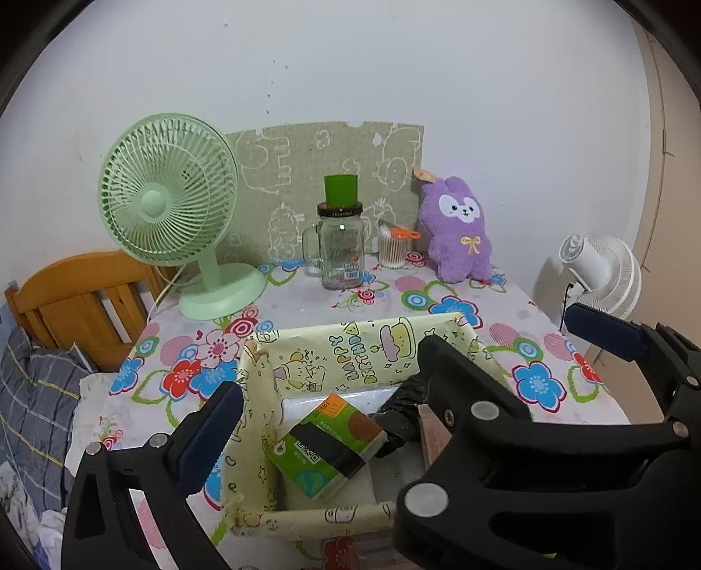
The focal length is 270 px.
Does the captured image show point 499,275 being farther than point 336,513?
Yes

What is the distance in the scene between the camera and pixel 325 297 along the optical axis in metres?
0.45

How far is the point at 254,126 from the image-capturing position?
15.73 inches

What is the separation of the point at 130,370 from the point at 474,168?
761 millimetres

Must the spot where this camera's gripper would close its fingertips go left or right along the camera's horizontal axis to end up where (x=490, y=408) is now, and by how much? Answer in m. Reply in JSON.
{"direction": "right", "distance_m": 0.035}

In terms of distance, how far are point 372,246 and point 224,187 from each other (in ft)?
1.17

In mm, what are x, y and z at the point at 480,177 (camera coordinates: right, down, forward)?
(292, -295, 519)

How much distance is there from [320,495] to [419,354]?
12.4 centimetres

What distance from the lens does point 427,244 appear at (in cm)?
55.6

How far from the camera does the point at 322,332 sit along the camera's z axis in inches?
8.80

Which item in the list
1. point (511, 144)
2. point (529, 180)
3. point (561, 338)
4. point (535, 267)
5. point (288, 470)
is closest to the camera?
point (288, 470)

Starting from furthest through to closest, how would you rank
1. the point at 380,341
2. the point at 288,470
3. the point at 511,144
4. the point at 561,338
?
the point at 511,144
the point at 561,338
the point at 380,341
the point at 288,470

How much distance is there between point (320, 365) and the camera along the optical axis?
0.24 meters

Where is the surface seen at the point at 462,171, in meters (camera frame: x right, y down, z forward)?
(0.241, -0.298, 0.507)

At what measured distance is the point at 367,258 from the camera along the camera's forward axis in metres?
0.56

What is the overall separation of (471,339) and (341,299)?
0.852 feet

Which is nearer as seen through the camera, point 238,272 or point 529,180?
point 238,272

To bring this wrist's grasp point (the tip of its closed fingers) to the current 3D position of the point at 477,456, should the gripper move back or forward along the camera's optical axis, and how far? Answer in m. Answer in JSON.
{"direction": "back", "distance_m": 0.079}

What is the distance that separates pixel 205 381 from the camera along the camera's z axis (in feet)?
0.96

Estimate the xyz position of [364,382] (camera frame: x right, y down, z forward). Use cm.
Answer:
(1.1, 7.4, 25.8)

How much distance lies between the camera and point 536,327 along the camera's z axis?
0.36m

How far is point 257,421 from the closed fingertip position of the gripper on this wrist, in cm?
10.1

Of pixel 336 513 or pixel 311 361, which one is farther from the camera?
pixel 311 361

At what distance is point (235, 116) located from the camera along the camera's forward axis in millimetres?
379

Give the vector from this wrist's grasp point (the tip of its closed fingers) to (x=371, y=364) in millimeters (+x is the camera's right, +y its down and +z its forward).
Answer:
(17, 20, 118)

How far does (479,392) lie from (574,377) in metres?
0.35

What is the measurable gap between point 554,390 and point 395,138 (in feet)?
1.67
